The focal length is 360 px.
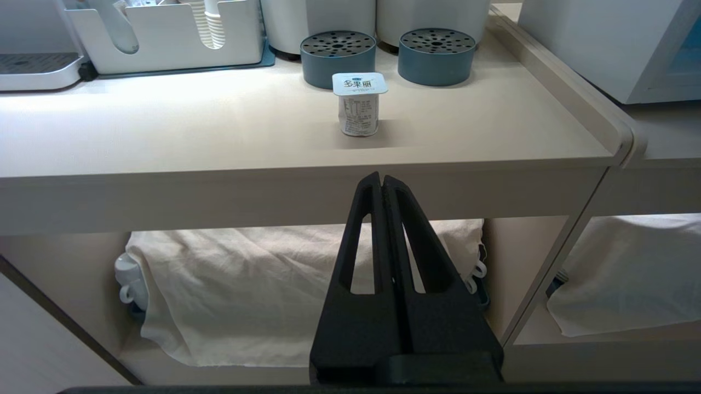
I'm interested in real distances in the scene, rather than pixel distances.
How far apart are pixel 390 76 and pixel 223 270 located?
49.7cm

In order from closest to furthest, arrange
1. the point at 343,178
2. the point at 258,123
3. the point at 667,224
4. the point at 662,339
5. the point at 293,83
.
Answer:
1. the point at 343,178
2. the point at 258,123
3. the point at 293,83
4. the point at 667,224
5. the point at 662,339

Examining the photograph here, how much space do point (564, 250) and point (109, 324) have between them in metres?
0.86

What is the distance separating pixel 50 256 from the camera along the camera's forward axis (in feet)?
1.94

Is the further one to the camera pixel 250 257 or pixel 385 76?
pixel 250 257

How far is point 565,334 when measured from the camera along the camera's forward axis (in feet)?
2.54

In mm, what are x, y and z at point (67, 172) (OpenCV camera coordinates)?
(-326, -33, 408)

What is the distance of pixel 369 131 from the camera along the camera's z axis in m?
0.45

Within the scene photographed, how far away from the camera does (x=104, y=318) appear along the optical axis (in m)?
0.72

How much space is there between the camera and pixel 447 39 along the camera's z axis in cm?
57.3

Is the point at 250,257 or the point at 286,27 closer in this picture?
the point at 286,27

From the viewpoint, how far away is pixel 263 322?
0.77 meters

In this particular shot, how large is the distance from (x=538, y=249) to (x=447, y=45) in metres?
0.36

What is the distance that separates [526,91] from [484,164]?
0.678 feet

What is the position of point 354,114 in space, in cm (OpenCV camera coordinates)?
(0.4, -10.6, 43.2)

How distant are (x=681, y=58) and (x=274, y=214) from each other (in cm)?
56.3

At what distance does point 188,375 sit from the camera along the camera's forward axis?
804 millimetres

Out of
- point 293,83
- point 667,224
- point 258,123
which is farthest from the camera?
point 667,224

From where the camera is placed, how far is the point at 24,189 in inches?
16.37

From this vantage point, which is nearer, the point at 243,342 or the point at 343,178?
the point at 343,178

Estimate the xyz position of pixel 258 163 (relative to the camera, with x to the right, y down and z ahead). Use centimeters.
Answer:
(-10.7, -4.3, 41.3)

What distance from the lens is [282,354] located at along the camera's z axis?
756 millimetres

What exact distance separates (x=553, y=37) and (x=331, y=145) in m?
0.45
